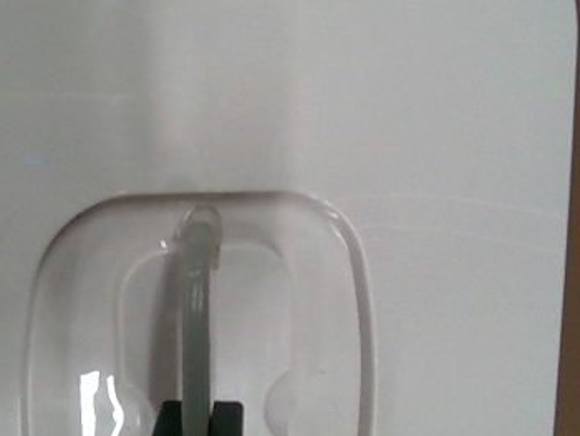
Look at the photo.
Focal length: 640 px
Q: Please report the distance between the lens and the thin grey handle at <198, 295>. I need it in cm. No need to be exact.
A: Approx. 18 centimeters
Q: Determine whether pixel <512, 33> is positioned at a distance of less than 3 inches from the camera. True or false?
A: False
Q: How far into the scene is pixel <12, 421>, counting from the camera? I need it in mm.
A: Approx. 190 millimeters
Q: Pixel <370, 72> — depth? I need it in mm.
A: Approx. 200 millimeters
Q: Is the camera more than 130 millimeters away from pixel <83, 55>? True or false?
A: True
